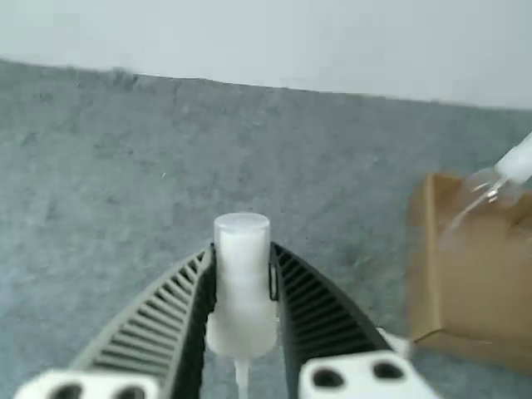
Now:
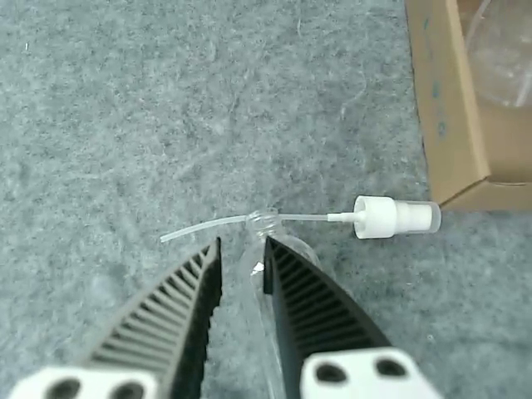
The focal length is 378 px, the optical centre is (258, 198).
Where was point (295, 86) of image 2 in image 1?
[328, 238]
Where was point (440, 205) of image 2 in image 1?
[415, 342]
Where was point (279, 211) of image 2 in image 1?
hidden
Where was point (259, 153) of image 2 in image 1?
hidden
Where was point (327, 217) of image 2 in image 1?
hidden
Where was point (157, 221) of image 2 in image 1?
hidden
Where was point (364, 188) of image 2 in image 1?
hidden
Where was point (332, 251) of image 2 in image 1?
hidden
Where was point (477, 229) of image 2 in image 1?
[436, 367]
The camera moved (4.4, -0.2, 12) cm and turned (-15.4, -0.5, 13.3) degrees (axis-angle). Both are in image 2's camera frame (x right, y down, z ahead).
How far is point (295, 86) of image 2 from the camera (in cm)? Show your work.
In image 1: (328, 238)
Lens distortion: small
Without the rotation = (328, 238) rotated by (15.4, 0.5, -13.3) degrees = (328, 119)
Parallax in x = 328 - 295 = 33 px
Pixels from centre = 328 - 258 = 70 px
Depth = (focal length · move right - pixels from centre · move ahead) / parallax = (378 · 4.4 - 70 · 12) / 33 = (1663.2 - 840) / 33 = 823.2 / 33 = 24.9 cm
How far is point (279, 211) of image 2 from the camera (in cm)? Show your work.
In image 1: hidden, so can't triangulate
Depth ≈ 23.5 cm
